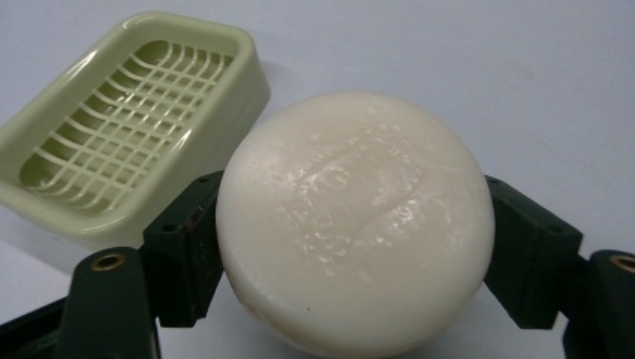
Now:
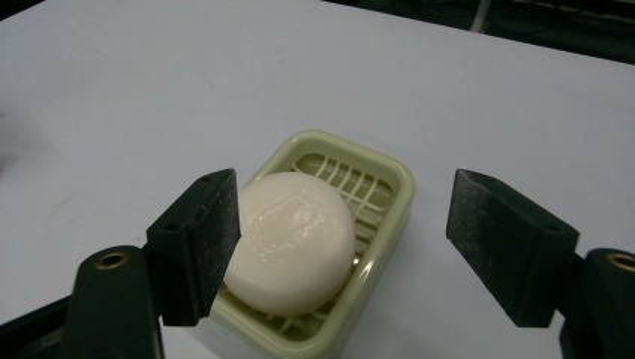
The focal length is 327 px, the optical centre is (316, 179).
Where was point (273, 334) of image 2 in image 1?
[67, 213]
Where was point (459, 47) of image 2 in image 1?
out of view
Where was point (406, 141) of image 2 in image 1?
[275, 27]
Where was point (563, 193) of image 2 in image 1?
[435, 55]
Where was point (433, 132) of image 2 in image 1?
[305, 14]
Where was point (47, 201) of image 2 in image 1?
out of view
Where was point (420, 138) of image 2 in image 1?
[290, 22]
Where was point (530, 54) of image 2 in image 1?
out of view
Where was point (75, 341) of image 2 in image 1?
on the gripper
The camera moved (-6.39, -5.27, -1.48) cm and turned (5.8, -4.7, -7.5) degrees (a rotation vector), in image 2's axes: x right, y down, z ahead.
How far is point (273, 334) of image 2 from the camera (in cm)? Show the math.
Same point in image 1: (67, 213)
Lens distortion: small
Corrected for the turn = (67, 213) rotated by (-5.8, 4.7, 7.5) degrees = (100, 214)
Shift in x = 100 - 273 = -173 px
Pixels from centre = 100 - 316 = -216 px
Depth = (focal length · move right - pixels from centre · move ahead) / shift = (327 · (-6.39) - (-216) · (-1.48)) / (-173) = (-2089.53 - 319.68) / (-173) = -2409.21 / (-173) = 13.9 cm
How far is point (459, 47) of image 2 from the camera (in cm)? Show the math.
Same point in image 1: out of view, so can't triangulate
Depth by eye ≈ 30.7 cm
